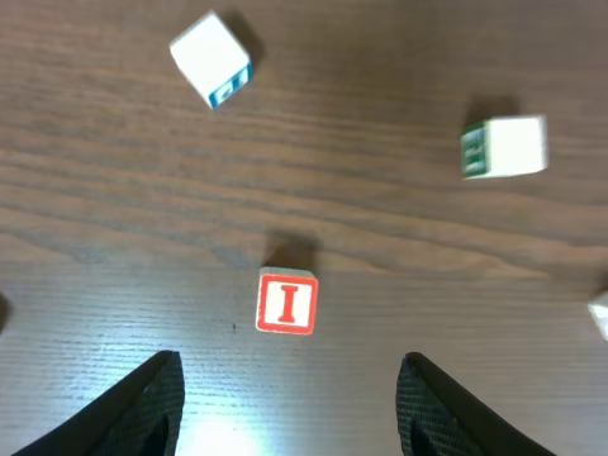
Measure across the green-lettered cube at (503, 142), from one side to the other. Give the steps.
True size ~ 3.1 cm
Opposite edges: (502, 117), (505, 175)
Size in pixels = sqrt((505 - 502)**2 + (175 - 117)**2) = 58 px
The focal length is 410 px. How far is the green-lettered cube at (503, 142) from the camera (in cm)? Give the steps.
Depth = focal length * true size / size in pixels = 410 * 3.1 / 58 = 21.9 cm
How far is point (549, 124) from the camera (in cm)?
25.1
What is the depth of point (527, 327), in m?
0.255
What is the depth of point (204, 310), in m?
0.241
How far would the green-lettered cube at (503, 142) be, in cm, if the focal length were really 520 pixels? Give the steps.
Depth = focal length * true size / size in pixels = 520 * 3.1 / 58 = 27.8 cm
